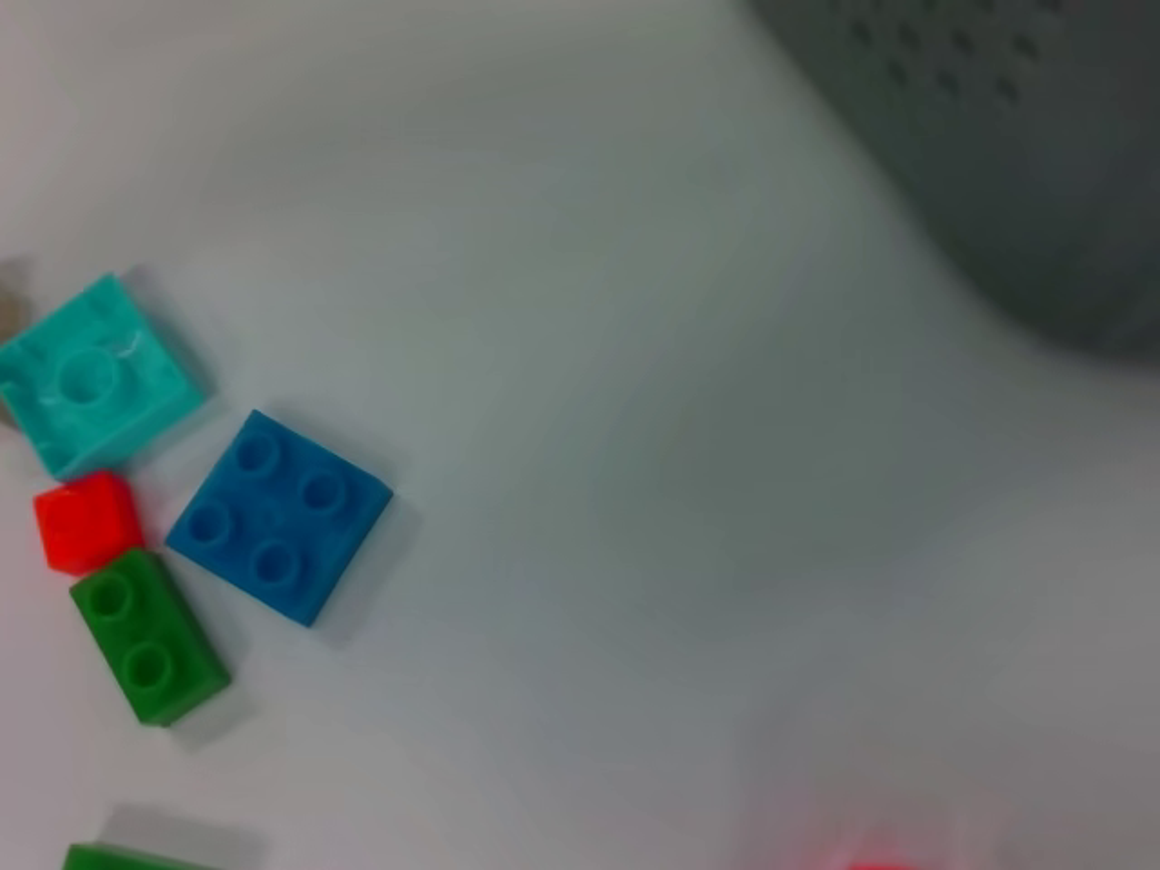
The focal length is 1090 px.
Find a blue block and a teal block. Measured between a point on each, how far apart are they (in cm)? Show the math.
Blue block: at (281, 517), depth ≈ 21.1 cm
Teal block: at (91, 372), depth ≈ 22.5 cm
Difference across the image ≈ 5.1 cm
Depth difference = 22.5 - 21.1 = 1.4 cm
Distance = sqrt(difference across the image^2 + depth difference^2) = sqrt(5.1^2 + 1.4^2) = 5.3 cm
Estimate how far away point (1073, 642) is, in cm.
20.1
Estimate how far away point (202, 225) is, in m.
0.241
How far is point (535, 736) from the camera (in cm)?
20.5
